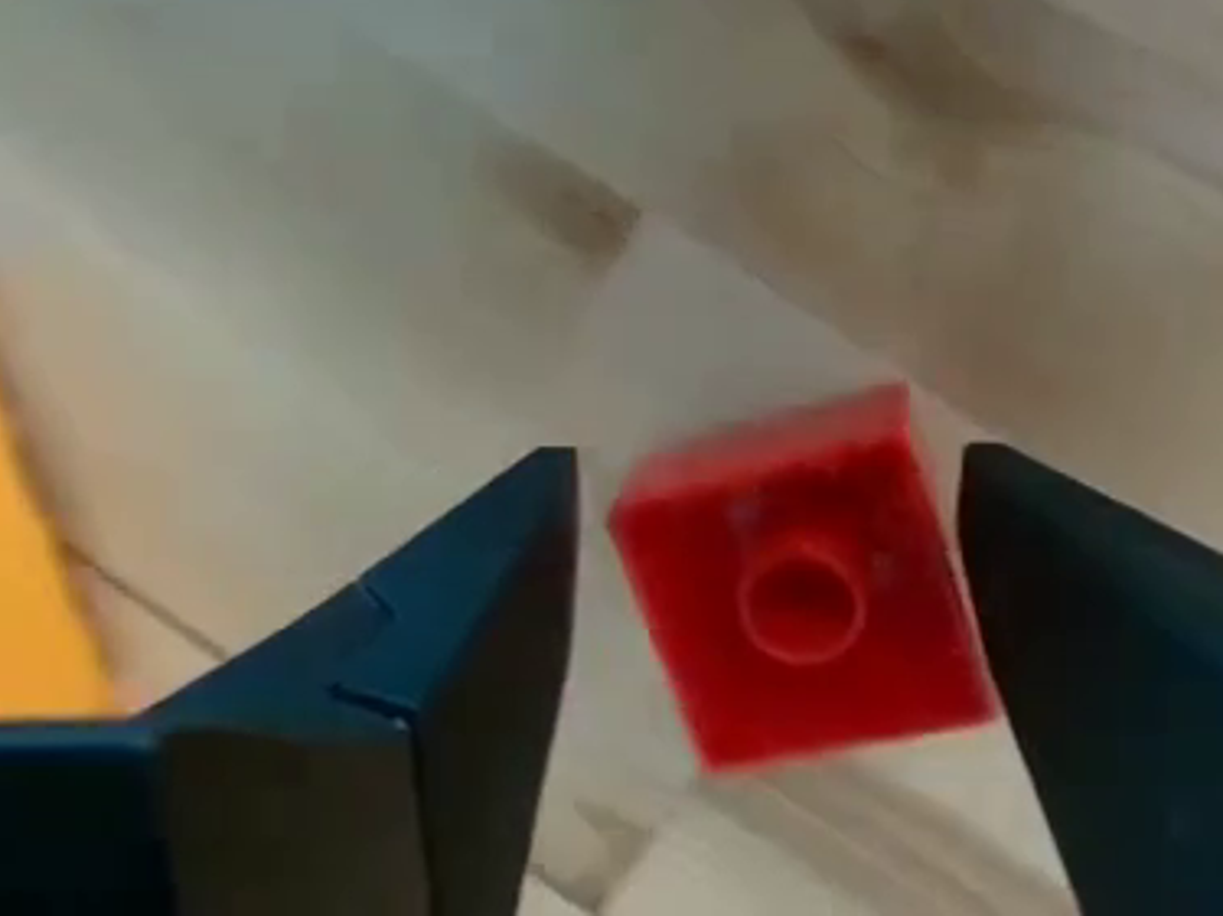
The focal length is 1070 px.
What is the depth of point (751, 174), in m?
0.126
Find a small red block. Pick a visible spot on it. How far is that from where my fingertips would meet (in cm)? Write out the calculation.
Where the fingertips would meet: at (799, 509), depth ≈ 10.9 cm
Small red block: at (797, 614), depth ≈ 11.0 cm
Forward = object depth − fingertip depth = 11.0 − 10.9 = 0.1 cm
Right of the fingertips ≈ 0.0 cm
Down from the fingertips ≈ 1.1 cm
Total distance = √(forward² + right² + down²) = √(0.1² + 0.0² + 1.1²) = 1.1 cm
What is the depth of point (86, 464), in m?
0.150
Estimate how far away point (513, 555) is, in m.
0.079
